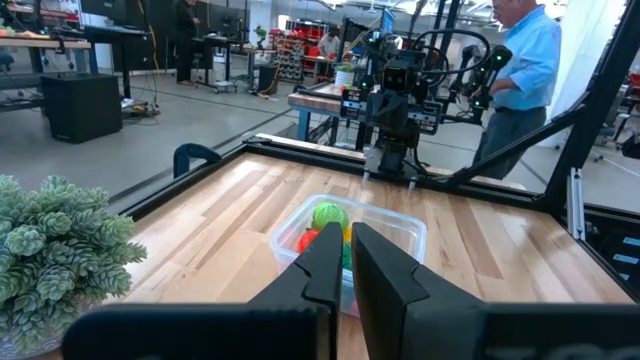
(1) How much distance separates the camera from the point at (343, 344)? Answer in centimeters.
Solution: 32.7 cm
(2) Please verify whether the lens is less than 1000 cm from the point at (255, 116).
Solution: yes
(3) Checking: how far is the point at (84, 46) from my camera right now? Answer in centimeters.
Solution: 323.0 cm
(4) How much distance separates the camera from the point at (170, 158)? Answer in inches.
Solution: 112.7 in
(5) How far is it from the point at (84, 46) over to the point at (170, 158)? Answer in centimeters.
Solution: 160.8 cm
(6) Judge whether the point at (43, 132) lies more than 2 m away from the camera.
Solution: yes
